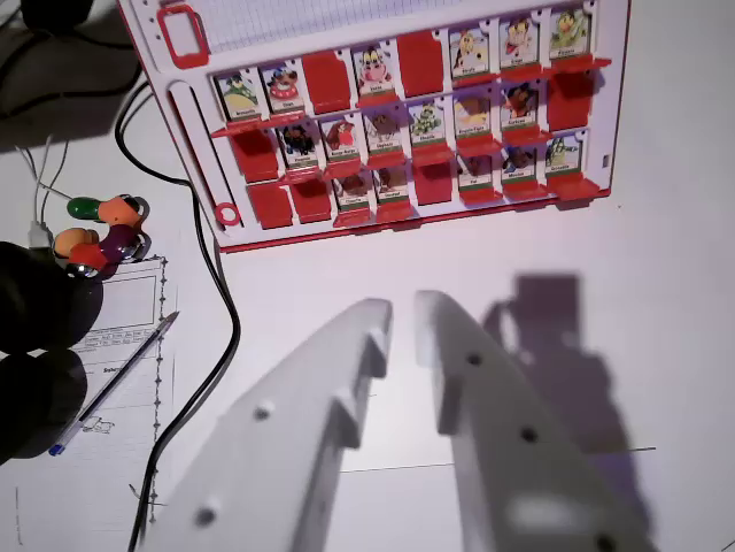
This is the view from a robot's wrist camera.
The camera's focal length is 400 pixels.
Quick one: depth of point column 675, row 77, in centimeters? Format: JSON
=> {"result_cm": 32.0}
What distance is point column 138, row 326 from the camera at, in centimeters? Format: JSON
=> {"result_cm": 33.0}
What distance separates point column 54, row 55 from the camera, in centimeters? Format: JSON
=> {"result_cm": 42.7}
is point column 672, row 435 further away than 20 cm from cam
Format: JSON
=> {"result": true}
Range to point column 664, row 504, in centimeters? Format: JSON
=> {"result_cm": 24.2}
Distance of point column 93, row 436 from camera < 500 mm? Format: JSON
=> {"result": true}
